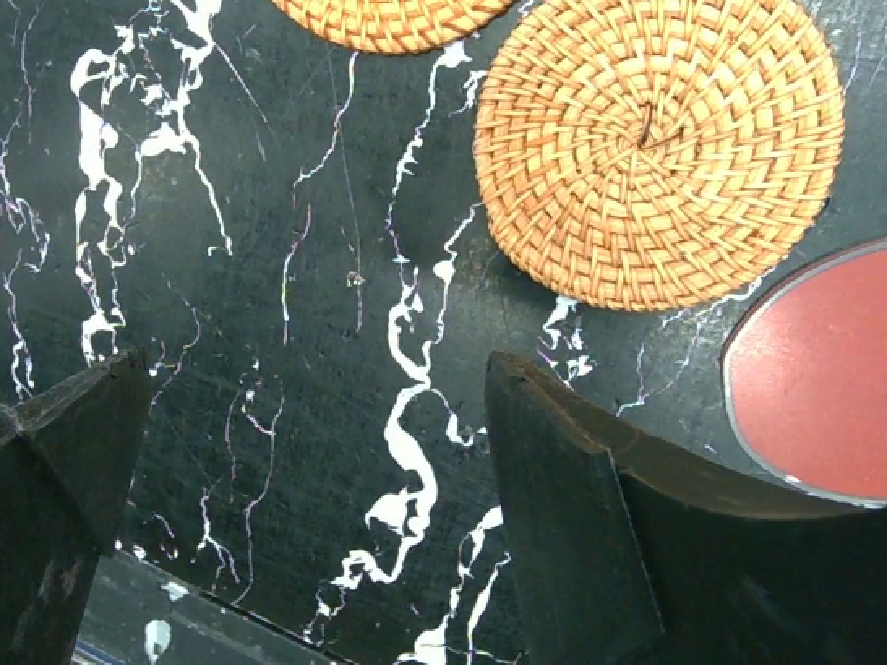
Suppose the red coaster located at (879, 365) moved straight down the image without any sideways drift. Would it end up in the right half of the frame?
yes
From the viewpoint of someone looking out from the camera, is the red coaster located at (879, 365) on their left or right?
right
